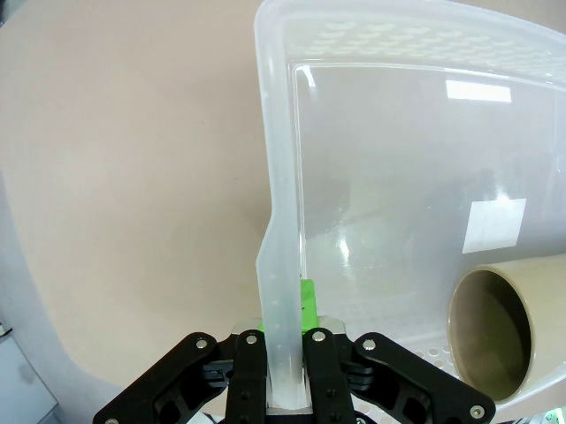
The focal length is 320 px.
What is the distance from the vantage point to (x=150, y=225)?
0.966 feet

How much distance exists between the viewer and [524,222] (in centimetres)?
20.3

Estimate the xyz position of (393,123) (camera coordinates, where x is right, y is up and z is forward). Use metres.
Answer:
(0.074, 0.063, 0.202)

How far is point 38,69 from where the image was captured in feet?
0.903

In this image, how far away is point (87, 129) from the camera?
0.918 ft

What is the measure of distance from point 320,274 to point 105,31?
0.304 metres

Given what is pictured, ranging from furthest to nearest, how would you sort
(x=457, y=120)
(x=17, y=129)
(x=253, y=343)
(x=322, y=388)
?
(x=17, y=129) → (x=457, y=120) → (x=253, y=343) → (x=322, y=388)

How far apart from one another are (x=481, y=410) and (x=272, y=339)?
7.2cm

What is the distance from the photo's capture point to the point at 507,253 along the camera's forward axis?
0.214m

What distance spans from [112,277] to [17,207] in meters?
0.214

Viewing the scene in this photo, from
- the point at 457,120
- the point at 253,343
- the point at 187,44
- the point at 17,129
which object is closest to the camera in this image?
the point at 253,343

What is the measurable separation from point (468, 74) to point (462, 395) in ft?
0.648

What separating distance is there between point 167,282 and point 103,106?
0.190 metres

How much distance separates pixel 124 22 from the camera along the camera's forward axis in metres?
0.234

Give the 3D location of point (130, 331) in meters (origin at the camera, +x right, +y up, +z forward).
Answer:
(-0.195, -0.148, 0.361)

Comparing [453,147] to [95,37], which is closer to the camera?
[453,147]

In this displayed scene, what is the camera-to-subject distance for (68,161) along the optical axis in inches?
11.82

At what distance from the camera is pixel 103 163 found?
28.8cm

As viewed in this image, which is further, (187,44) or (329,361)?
(187,44)

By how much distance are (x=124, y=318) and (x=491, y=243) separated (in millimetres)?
403

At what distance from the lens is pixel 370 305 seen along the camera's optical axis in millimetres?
256

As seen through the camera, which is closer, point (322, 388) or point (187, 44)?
point (322, 388)

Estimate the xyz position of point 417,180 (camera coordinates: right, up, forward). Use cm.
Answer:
(9.5, 2.5, 21.1)
